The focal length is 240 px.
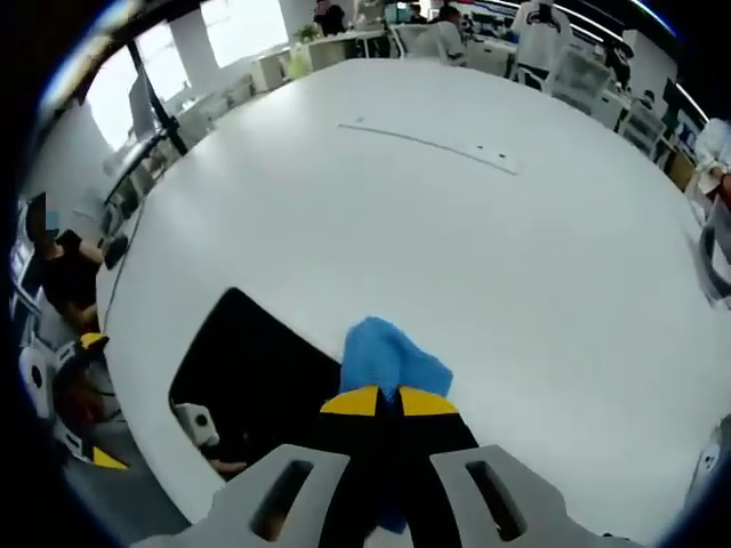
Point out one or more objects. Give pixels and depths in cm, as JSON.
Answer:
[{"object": "blue cleaning cloth", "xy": [382, 355], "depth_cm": 12.2}]

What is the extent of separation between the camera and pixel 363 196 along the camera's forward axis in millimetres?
255

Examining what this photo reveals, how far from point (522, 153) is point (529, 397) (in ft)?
1.086

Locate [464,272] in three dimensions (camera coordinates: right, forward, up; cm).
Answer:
(7.7, 20.3, 0.6)

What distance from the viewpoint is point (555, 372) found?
0.496 feet

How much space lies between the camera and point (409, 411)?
8.3cm

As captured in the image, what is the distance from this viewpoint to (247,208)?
0.273 meters

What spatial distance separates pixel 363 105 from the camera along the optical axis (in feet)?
1.266

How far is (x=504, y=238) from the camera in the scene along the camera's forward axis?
21.5cm

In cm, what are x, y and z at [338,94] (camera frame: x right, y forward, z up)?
(-9.1, 44.1, 43.8)

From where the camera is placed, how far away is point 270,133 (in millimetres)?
378

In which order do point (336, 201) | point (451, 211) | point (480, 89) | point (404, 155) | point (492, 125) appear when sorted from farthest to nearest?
point (480, 89)
point (492, 125)
point (404, 155)
point (336, 201)
point (451, 211)

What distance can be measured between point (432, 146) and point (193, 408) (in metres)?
0.424

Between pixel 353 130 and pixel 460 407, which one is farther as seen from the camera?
pixel 353 130

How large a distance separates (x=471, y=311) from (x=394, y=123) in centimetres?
32.0

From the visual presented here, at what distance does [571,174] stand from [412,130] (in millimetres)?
265

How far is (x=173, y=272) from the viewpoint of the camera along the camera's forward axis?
0.801 ft

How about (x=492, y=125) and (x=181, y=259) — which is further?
(x=492, y=125)
